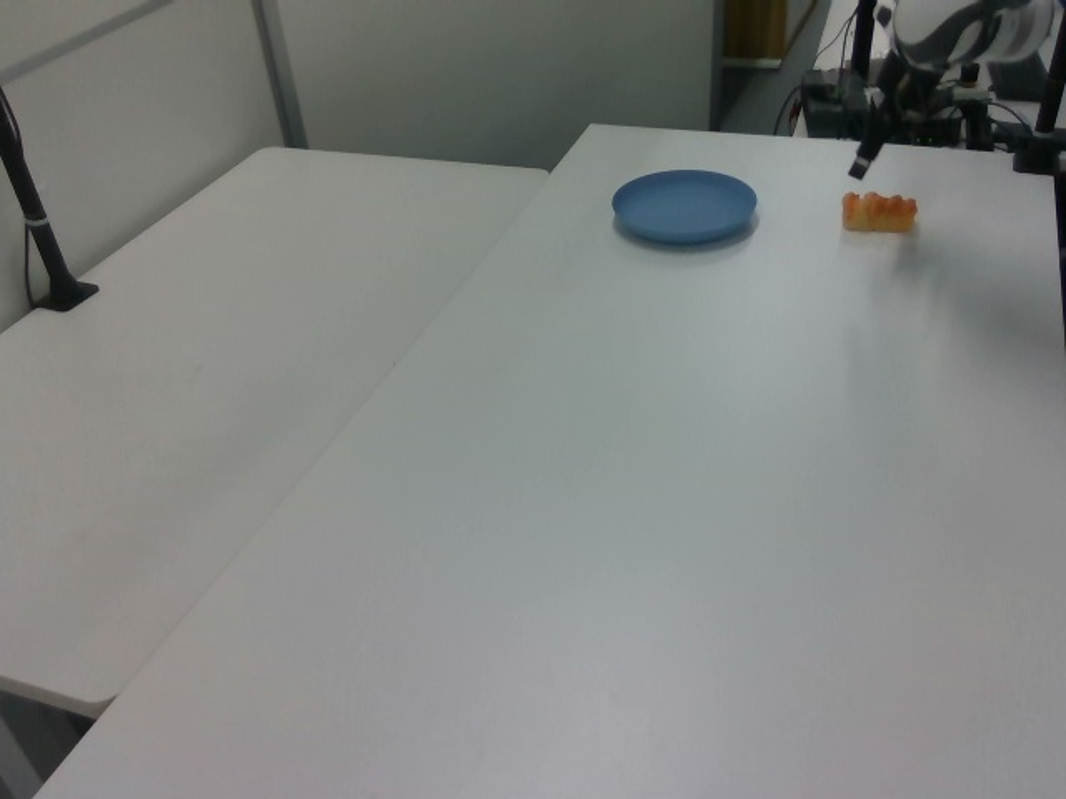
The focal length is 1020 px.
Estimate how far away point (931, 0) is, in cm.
110.7
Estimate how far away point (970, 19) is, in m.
1.077
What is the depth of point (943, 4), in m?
1.096
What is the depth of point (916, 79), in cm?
128.8
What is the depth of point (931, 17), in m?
1.109
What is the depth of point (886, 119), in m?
1.313
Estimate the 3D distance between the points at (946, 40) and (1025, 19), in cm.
10.2
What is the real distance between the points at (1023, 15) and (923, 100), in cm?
19.6
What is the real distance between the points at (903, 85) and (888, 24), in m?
0.082
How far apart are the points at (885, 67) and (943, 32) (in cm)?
21.1
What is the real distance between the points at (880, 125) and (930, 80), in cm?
7.9
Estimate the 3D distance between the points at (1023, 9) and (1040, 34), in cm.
4.0
